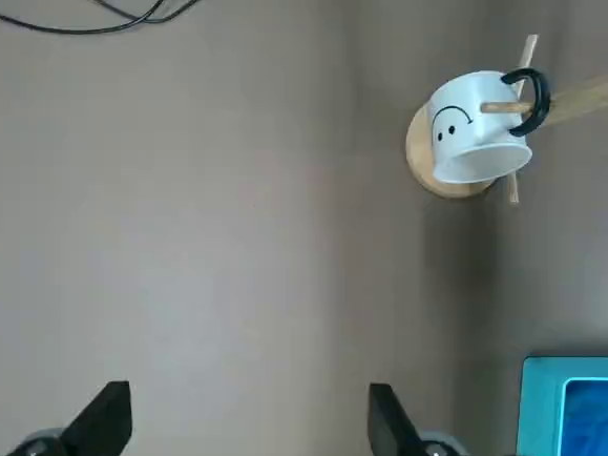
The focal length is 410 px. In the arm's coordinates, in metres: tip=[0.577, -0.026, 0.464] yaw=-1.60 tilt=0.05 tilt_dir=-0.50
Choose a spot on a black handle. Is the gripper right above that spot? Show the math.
Black handle: pixel (543, 99)
Going straight down, the gripper lands at: (266, 265)
Gap right in the image ~ 0.253 m
Gap up in the image ~ 0.173 m
Image right, in the arm's axes = (cos(yaw), sin(yaw)) = (cos(-1.60), sin(-1.60)) = (-0.029, -1.000)
Image up, in the arm's axes = (-sin(yaw), cos(yaw)) = (1.000, -0.029)
Move = gap right * image right + gap up * image up = 0.253 * (-0.029, -1.000) + 0.173 * (1.000, -0.029) = (0.166, -0.258) m
Target = tip + move = (0.577, -0.026) + (0.166, -0.258) = (0.743, -0.284) m
Distance to move = sqrt(0.166**2 + (-0.258)**2) = 0.307 m
Lined up (within 0.02 m)? 0.307 >= 0.02, so no
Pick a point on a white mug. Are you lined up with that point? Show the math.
White mug: pixel (478, 146)
Going straight down, the gripper lands at: (266, 265)
Gap right in the image ~ 0.207 m
Gap up in the image ~ 0.136 m
Image right, in the arm's axes = (cos(yaw), sin(yaw)) = (cos(-1.60), sin(-1.60)) = (-0.029, -1.000)
Image up, in the arm's axes = (-sin(yaw), cos(yaw)) = (1.000, -0.029)
Move = gap right * image right + gap up * image up = 0.207 * (-0.029, -1.000) + 0.136 * (1.000, -0.029) = (0.130, -0.211) m
Target = tip + move = (0.577, -0.026) + (0.130, -0.211) = (0.707, -0.237) m
Distance to move = sqrt(0.130**2 + (-0.211)**2) = 0.248 m
Lined up (within 0.02 m)? 0.248 >= 0.02, so no
